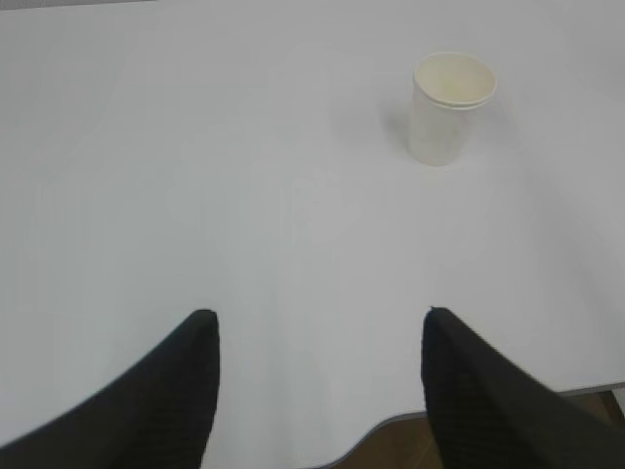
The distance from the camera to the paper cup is 40.8 cm.
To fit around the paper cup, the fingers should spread 6.1 cm.
